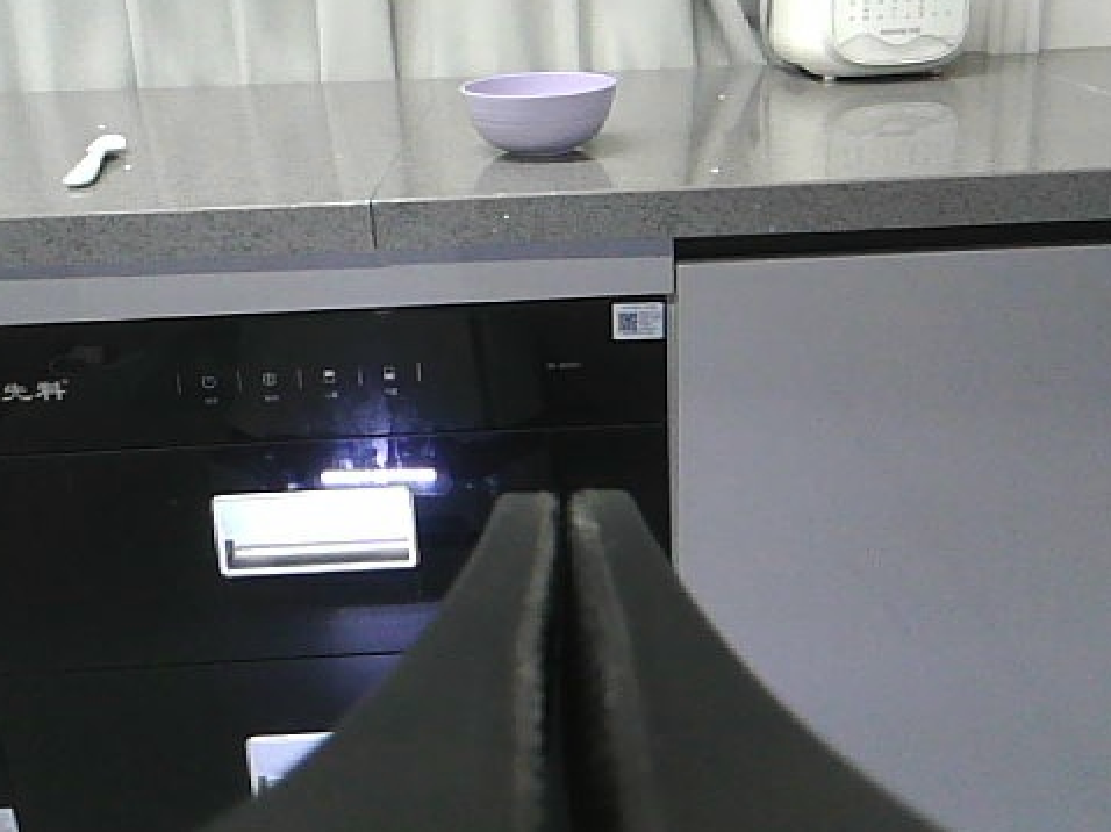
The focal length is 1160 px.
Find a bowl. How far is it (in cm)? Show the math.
Pixel: (528, 115)
Edge pixels: (470, 113), (607, 113)
Size in pixels = 607 - 470 = 137 px
Real size ≈ 11.3 cm
Distance = focal length · real size / size in pixels = 1160 · 11.3 / 137 = 95.7 cm
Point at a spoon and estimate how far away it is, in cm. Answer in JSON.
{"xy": [110, 145], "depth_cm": 105.0}
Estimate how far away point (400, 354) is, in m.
0.918
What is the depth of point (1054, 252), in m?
0.884
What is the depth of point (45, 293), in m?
0.892
